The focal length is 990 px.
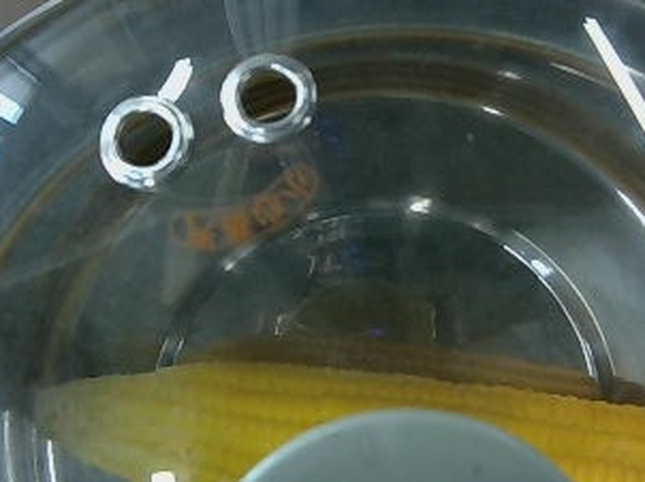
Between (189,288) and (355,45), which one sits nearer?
(355,45)

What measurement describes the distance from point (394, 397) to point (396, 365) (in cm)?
4.0

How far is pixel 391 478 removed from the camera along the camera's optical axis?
155mm

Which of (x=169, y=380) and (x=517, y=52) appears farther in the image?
(x=169, y=380)

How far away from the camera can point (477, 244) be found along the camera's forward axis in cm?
28.6

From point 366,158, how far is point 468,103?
3.3 cm

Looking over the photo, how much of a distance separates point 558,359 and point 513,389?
0.040 m

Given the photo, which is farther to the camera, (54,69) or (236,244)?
(236,244)

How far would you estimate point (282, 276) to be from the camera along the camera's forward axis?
28.3 centimetres

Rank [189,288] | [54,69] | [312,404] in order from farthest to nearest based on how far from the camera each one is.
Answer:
1. [189,288]
2. [312,404]
3. [54,69]

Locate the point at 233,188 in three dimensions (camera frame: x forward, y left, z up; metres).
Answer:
(0.259, 0.023, 0.014)

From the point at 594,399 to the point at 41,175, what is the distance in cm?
15.1

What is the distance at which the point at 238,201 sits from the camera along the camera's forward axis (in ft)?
0.863

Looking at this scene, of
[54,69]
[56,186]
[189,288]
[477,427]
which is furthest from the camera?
[189,288]

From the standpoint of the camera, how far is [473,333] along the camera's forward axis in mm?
290

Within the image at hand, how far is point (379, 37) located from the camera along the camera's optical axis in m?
0.228

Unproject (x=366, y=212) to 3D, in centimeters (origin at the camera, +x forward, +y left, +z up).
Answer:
(28.0, -1.2, 0.8)

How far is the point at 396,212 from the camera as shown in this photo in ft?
0.924

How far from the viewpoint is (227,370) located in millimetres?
250

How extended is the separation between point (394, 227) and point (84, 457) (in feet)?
0.343

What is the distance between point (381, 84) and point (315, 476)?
11.6 centimetres

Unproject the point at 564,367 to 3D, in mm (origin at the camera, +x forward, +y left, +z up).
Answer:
(288, -70, -37)

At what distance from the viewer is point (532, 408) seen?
246 millimetres
